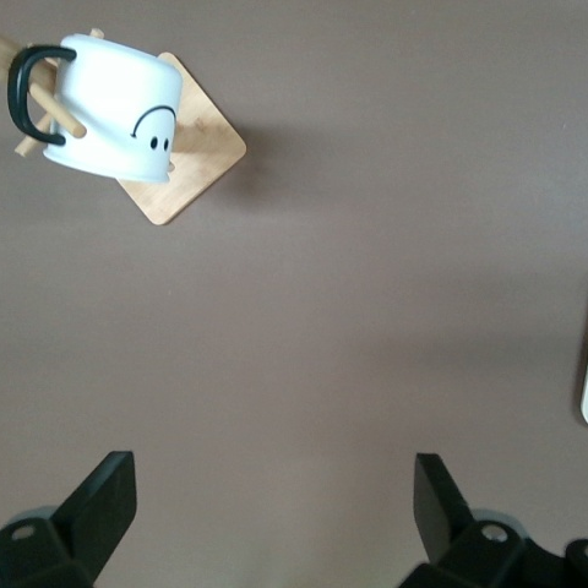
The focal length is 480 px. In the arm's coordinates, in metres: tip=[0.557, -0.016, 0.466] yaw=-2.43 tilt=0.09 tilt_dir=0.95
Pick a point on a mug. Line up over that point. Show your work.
Mug: at (107, 107)
Where the gripper would land: (327, 307)
Offset right in the picture ≈ -0.134 m
Offset up in the picture ≈ 0.177 m
Picture right, in the arm's axes = (cos(yaw), sin(yaw)) = (cos(-2.43), sin(-2.43)) = (-0.757, -0.653)
Picture up, in the arm's axes = (-sin(yaw), cos(yaw)) = (0.653, -0.757)
Move = offset right × picture right + offset up × picture up = -0.134 × (-0.757, -0.653) + 0.177 × (0.653, -0.757) = (0.217, -0.046) m
New position = tip + move = (0.557, -0.016) + (0.217, -0.046) = (0.774, -0.062) m
Length of the move = √(0.217² + (-0.046)²) = 0.222 m
Lined up already (within 0.02 m)? 0.222 ≥ 0.02, so no
